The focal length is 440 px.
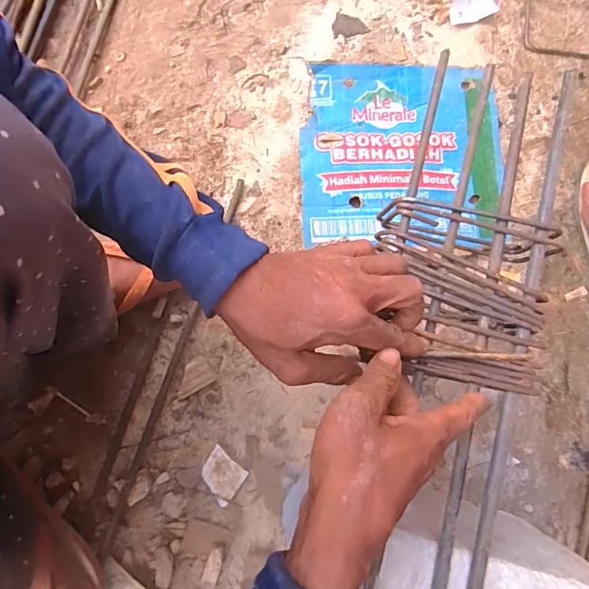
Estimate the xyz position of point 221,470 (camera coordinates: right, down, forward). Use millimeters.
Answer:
(-86, 205, 537)

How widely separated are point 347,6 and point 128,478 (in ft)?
2.239

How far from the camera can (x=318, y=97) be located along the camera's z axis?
54.8 centimetres

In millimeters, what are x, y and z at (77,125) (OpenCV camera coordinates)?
(-141, -110, 280)

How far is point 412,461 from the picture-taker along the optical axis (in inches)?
9.88

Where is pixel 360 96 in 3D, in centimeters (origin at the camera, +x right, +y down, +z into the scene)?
(8.4, -25.4, 55.1)

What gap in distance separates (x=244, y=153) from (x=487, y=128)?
0.321 meters

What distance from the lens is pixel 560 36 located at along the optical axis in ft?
1.965

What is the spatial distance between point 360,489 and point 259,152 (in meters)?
0.455

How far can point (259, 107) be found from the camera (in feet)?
1.916

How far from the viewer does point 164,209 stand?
10.90 inches

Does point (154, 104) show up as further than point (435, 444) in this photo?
Yes

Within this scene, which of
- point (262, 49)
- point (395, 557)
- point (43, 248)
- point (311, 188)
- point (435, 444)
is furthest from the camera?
point (262, 49)

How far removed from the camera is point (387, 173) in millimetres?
547

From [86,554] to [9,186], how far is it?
1.675 feet

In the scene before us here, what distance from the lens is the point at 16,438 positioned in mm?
546

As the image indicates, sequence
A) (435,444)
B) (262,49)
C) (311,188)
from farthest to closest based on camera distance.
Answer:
1. (262,49)
2. (311,188)
3. (435,444)

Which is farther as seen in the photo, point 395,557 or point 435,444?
point 395,557

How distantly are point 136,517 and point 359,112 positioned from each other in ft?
1.847

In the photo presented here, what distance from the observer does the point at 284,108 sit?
1.910 feet

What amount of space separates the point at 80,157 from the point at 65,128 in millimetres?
20

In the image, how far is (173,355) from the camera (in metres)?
0.558

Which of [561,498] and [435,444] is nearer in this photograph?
[435,444]
